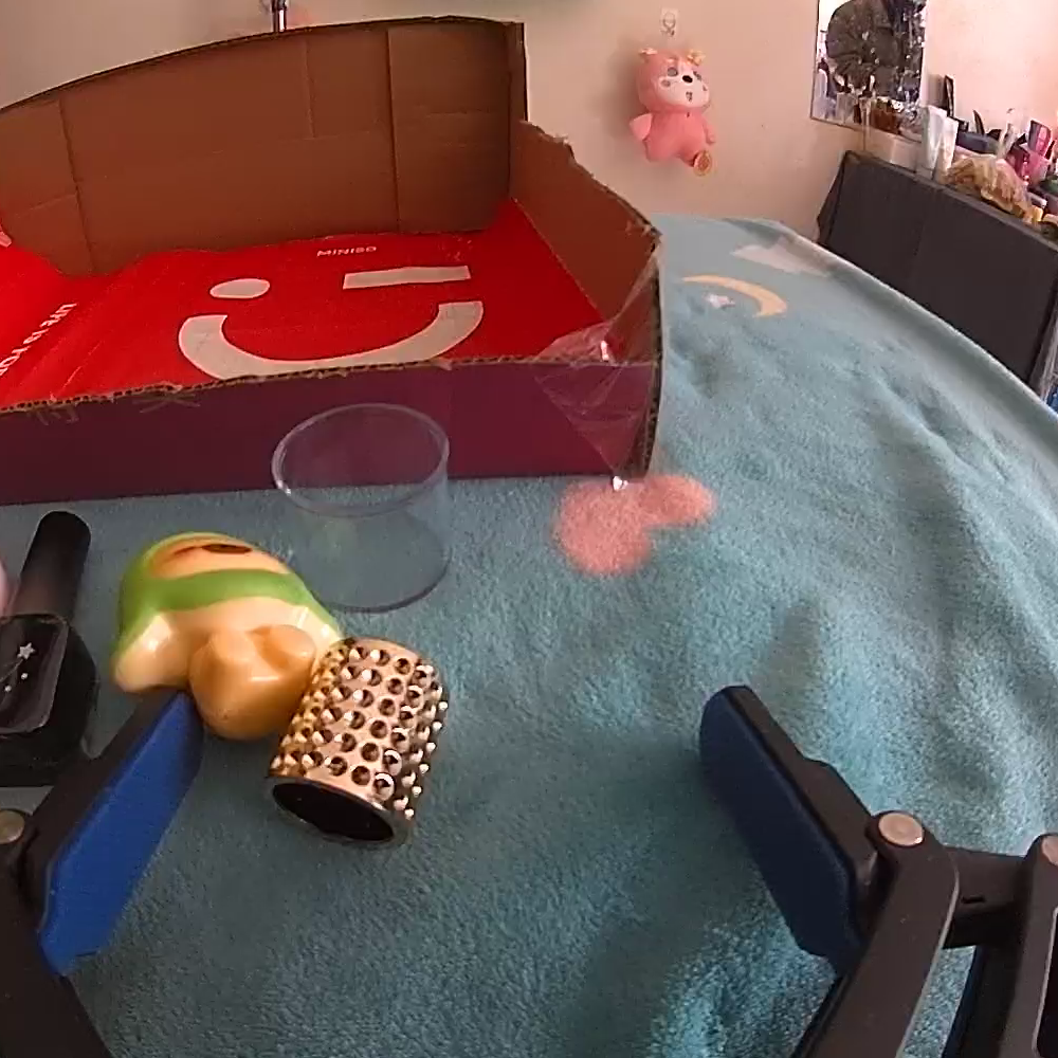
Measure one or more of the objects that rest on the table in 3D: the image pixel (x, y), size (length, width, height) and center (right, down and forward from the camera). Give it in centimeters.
1. gold studded cylinder: [351, 762]; [3.1, 2.4, 2.2]; [-2.8, 3.9, 10.7] cm
2. yellow green toy figurine: [217, 617]; [4.3, 3.2, 3.0]; [-5.8, 2.5, 11.4] cm

